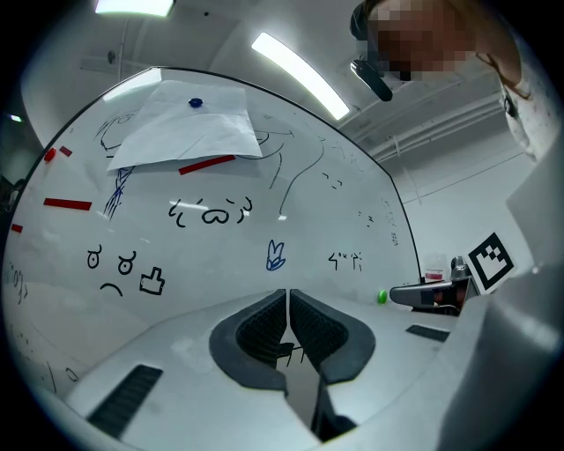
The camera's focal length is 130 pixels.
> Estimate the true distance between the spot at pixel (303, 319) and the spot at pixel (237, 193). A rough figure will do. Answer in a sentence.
distance from the spot at pixel (303, 319) to the spot at pixel (237, 193) is roughly 15 centimeters
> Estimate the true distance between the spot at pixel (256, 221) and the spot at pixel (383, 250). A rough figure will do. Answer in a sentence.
distance from the spot at pixel (256, 221) to the spot at pixel (383, 250) is roughly 32 centimeters
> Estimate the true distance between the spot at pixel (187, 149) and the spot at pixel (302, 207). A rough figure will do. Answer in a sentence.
distance from the spot at pixel (187, 149) to the spot at pixel (302, 207) is roughly 19 centimeters
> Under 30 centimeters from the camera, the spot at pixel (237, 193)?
yes
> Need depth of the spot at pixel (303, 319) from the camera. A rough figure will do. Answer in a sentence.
Along the camera's viewing axis, the spot at pixel (303, 319) is 9 centimeters out.
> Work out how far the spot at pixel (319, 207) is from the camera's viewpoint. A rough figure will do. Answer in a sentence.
Relative to the camera, the spot at pixel (319, 207) sits at a depth of 22 centimeters.
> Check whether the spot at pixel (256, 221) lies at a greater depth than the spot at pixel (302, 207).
no
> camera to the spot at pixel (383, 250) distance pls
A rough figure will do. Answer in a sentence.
The photo places the spot at pixel (383, 250) at a depth of 29 centimeters.
